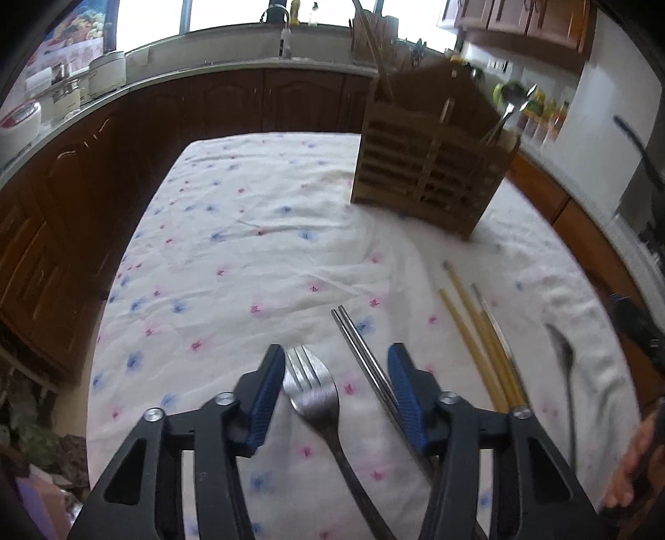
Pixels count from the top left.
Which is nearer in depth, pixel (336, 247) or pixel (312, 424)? Pixel (312, 424)
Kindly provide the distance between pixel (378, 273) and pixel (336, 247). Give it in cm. 3.6 centimetres
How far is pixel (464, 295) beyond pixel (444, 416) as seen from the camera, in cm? 10.1 centimetres
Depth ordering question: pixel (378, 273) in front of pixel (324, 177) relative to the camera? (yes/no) Yes
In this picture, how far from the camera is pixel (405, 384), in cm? 9.2 centimetres
